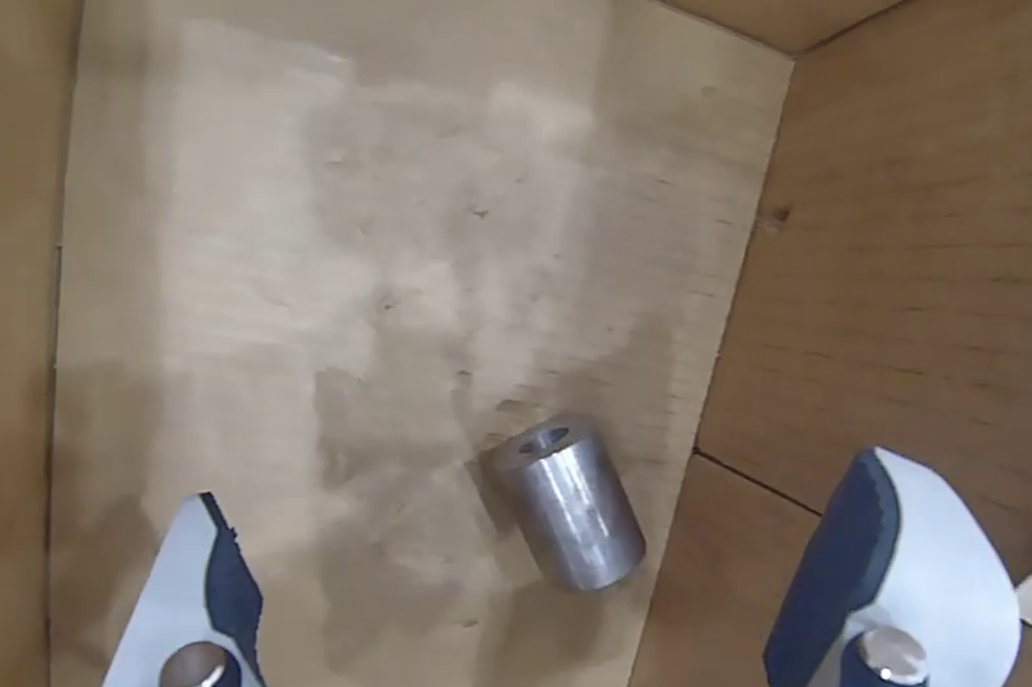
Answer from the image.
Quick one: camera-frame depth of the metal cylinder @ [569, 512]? 203 millimetres
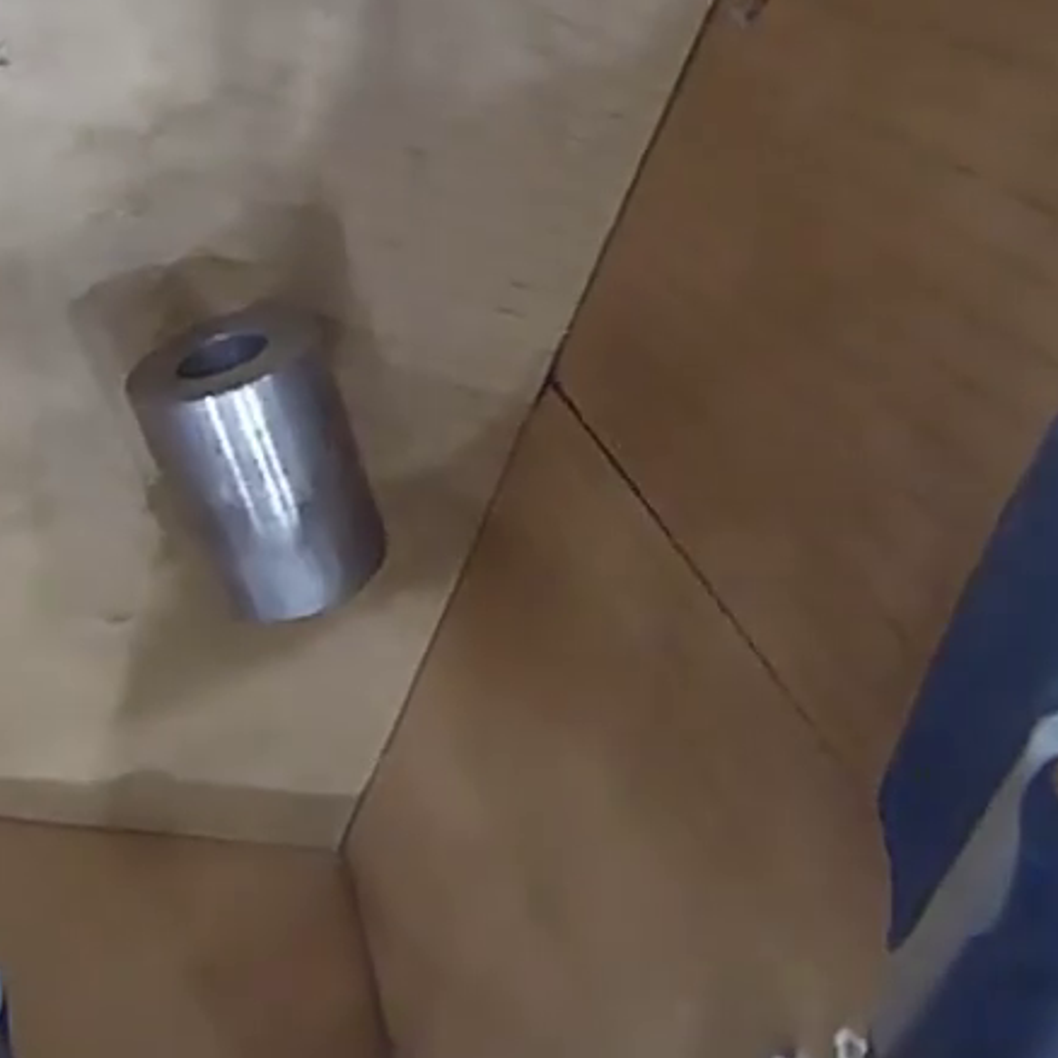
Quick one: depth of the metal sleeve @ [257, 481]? 214 millimetres
